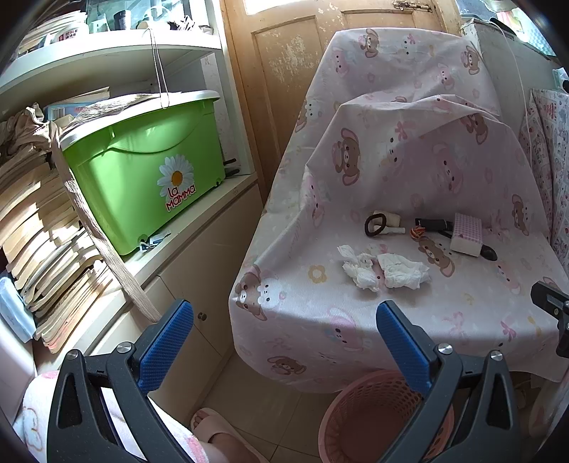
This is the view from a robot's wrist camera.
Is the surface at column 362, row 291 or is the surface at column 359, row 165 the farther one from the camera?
surface at column 359, row 165

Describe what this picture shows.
Blue-padded gripper fingers reach into a cluttered room where a few small items, including crumpled white pieces, lie on a cloth-draped surface, with shelves and a wooden door nearby.

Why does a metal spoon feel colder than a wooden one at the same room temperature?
Metal conducts heat away from your hand faster than wood does.

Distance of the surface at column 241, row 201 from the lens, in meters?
0.602

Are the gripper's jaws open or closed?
The jaws are open, with a wide gap between the blue pads.

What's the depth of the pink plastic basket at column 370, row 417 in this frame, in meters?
0.373

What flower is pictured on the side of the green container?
A white daisy with a yellow center is pictured on it.

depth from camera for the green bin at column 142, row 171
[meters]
0.346

